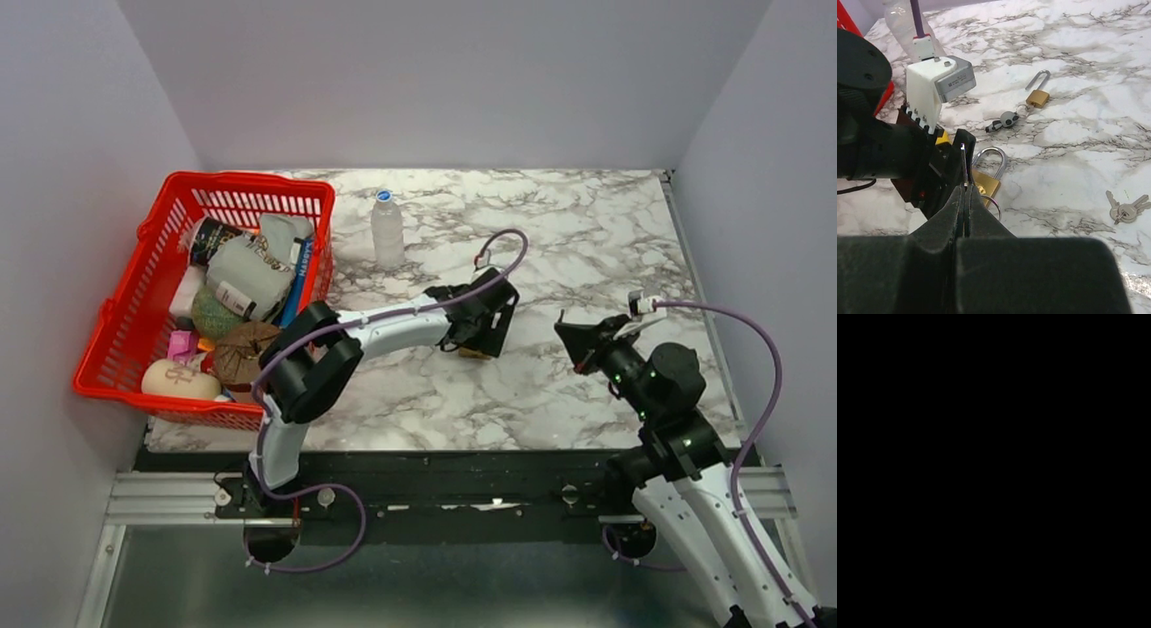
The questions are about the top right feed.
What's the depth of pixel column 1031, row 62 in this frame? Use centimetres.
49.2 centimetres or so.

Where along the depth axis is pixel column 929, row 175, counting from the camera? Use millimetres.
Roughly 265 millimetres from the viewpoint.

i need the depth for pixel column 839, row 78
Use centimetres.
It's 14.5 centimetres away.

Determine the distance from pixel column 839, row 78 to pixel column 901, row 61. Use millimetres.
approx 571 millimetres

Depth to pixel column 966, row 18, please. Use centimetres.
Looks like 65.8 centimetres.

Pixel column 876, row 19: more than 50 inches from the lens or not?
no

